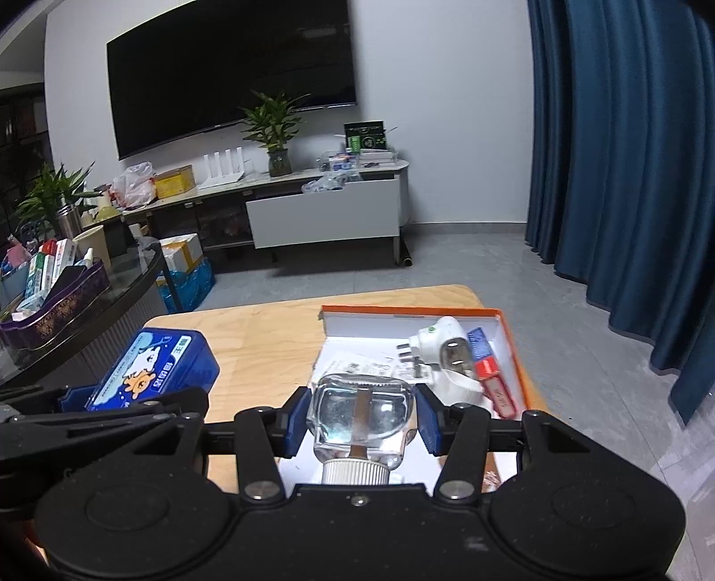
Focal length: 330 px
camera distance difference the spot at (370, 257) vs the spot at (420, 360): 4.0 feet.
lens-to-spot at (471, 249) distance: 5.2 feet.
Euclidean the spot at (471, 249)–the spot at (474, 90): 2.7 feet.
